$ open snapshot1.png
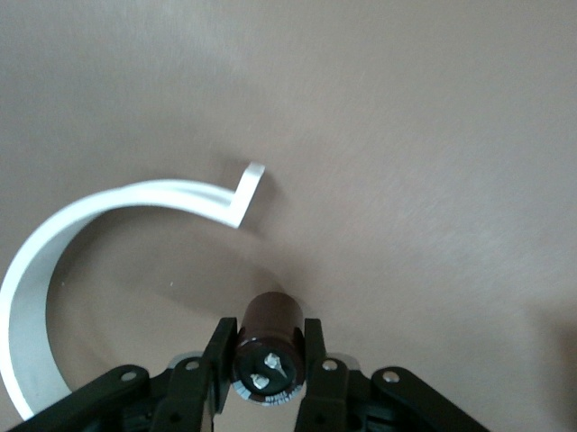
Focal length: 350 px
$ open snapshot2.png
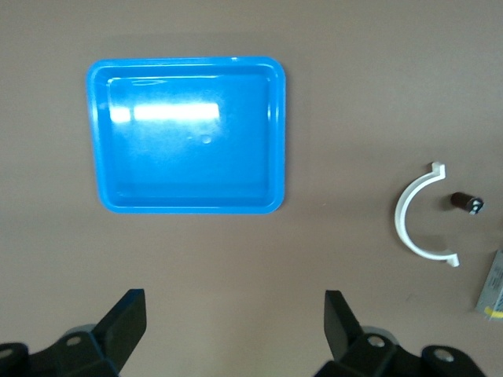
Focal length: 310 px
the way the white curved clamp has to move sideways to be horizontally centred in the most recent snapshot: left.
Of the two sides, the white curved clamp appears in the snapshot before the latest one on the left.
